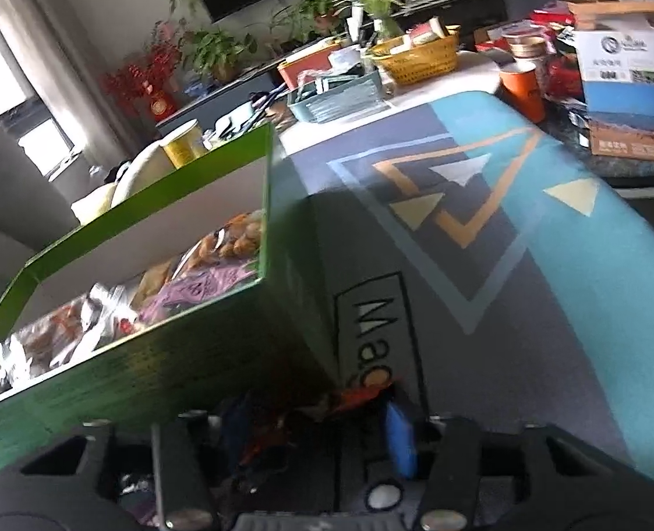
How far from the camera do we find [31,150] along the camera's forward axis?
5.892 feet

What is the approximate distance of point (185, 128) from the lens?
0.823 metres

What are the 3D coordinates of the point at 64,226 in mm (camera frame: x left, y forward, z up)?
(409, 588, 66)

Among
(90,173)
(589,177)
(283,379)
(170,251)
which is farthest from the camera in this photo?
(90,173)

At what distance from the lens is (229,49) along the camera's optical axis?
2.018m

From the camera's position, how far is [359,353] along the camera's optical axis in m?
0.192

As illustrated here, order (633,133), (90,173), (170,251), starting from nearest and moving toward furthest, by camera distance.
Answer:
(170,251), (633,133), (90,173)

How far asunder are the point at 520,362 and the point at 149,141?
249.4 centimetres

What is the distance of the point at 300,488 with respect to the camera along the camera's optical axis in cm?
14.8

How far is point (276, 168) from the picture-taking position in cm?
23.7

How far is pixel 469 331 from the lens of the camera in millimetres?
176

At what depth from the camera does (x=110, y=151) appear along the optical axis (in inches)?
80.99

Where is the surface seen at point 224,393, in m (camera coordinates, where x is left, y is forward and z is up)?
(0.041, 0.166, -0.051)

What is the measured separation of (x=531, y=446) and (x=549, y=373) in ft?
0.274

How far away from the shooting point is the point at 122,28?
2.018m

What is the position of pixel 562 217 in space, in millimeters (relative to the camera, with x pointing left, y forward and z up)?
(-124, 203, 27)

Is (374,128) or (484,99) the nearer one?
(484,99)

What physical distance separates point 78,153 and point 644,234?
2.414 metres

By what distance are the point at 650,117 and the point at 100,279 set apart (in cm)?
68.8

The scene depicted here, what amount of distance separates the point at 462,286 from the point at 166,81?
2392 millimetres

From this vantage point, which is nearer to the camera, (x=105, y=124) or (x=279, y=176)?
(x=279, y=176)

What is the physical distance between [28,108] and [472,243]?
2.384m
